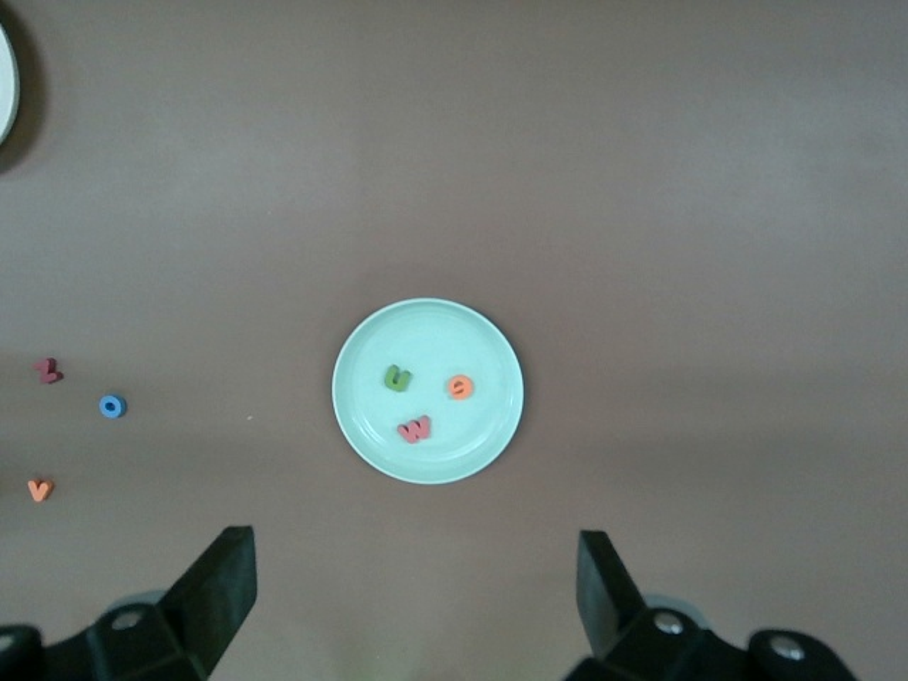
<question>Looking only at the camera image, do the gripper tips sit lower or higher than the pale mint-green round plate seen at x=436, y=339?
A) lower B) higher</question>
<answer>A</answer>
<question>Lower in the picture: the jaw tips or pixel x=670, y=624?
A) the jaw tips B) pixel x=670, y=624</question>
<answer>B</answer>
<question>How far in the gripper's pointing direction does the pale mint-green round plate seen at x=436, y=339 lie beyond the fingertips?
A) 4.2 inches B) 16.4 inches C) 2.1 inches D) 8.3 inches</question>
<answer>B</answer>
